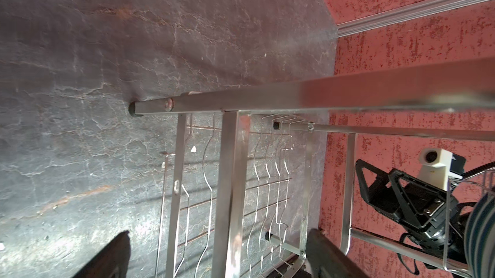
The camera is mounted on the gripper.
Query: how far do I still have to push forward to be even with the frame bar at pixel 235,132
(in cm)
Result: about 4.0 centimetres
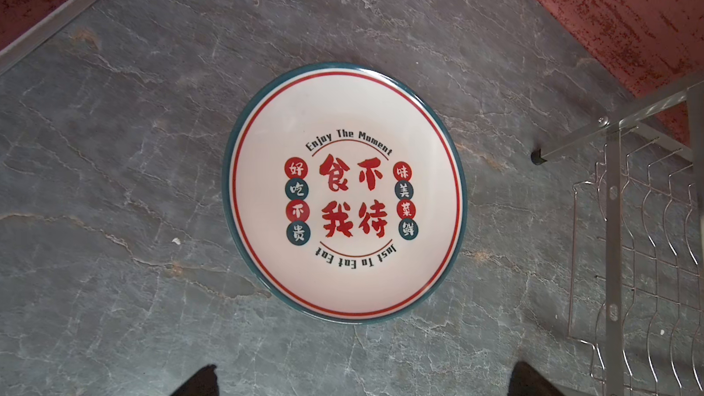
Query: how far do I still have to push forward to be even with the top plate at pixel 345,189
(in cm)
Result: about 17.0 centimetres
